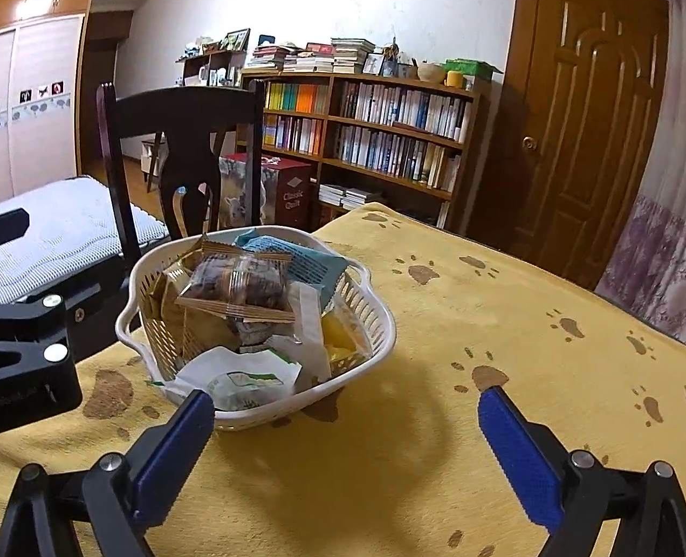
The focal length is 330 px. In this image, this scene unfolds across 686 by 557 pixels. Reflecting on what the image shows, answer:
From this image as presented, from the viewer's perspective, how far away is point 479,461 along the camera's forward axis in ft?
0.666

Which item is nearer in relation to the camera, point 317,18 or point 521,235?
point 521,235

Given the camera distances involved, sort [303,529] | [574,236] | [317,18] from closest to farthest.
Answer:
[303,529], [574,236], [317,18]

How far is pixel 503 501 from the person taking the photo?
6.85 inches

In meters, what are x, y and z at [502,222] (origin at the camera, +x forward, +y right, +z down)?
(1.589, 0.838, -0.303)

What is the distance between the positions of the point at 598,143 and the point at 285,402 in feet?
5.735

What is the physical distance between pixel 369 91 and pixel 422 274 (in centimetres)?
154.5

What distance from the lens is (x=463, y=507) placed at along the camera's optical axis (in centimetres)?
17.1

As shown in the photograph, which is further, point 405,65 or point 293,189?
point 293,189

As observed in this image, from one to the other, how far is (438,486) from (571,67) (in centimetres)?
179.3

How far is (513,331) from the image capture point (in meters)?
0.342

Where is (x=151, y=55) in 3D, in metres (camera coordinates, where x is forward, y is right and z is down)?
(2.935, -2.380, -2.824)

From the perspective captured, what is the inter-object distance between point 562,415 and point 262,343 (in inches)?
10.74

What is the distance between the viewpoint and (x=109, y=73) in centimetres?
352.5

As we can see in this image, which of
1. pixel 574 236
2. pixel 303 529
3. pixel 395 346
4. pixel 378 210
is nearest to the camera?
pixel 303 529

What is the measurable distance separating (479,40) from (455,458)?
6.042 feet

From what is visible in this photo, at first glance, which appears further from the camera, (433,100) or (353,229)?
(433,100)

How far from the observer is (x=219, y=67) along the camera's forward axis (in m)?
2.242

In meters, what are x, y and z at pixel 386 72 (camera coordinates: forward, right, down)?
(1.476, 0.223, -1.074)

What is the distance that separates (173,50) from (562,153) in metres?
3.769

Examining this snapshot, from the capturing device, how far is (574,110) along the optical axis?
1.154 meters

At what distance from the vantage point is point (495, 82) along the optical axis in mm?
1326

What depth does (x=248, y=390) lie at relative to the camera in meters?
0.152
